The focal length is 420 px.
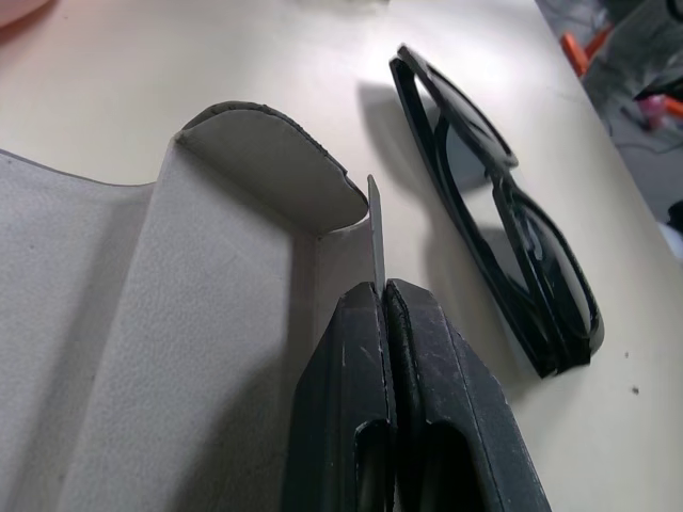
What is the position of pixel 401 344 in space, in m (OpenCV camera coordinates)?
(0.009, 0.014, 0.068)

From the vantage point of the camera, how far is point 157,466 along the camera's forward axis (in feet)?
0.242

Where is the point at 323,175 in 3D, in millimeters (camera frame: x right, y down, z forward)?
(-5, -23, 113)

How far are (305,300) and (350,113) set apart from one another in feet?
0.306

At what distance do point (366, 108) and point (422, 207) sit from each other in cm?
5.4

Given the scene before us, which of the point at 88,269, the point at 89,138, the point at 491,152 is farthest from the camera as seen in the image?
the point at 491,152

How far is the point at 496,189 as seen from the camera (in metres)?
0.146

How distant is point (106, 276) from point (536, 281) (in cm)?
12.1

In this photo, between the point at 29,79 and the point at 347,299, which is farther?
the point at 29,79

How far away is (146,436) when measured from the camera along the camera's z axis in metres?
0.074

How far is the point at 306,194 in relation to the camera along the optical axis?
0.119 m

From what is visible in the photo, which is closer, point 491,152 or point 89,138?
point 89,138

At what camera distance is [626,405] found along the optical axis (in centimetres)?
14.0

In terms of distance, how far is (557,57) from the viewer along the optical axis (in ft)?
0.893

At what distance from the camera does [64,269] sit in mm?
101

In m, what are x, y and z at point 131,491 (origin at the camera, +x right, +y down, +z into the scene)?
(-0.036, 0.039, 0.070)

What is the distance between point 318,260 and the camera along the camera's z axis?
13.0 cm

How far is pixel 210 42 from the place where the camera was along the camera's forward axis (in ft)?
0.564

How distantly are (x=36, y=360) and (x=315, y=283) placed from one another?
0.070 metres

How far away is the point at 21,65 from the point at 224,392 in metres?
0.132

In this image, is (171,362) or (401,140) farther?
(401,140)

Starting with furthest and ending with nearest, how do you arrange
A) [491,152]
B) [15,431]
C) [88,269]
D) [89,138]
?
[491,152] → [89,138] → [88,269] → [15,431]

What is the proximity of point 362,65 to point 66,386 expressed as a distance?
0.175m
